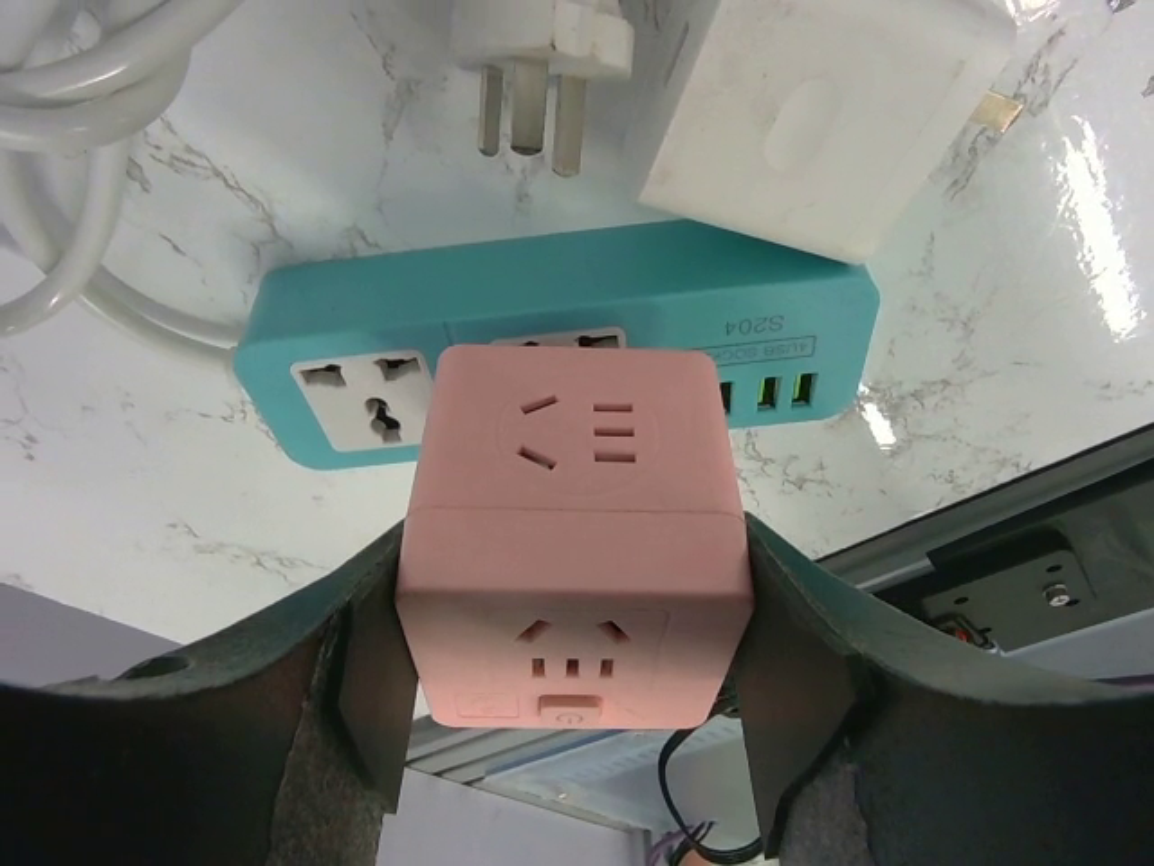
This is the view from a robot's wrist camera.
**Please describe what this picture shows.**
A dark gripper is positioned around a pink cube-shaped socket above a white marbled surface bearing a teal power strip, a white pronged plug, a white block-shaped object and a coiled white cable.

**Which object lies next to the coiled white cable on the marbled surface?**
A teal power strip lies next to the coiled white cable.

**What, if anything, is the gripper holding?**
The gripper is holding a pink cube-shaped socket.

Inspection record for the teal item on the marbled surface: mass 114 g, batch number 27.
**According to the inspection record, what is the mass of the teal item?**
114 g

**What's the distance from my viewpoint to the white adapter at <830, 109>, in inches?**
roughly 5.2 inches

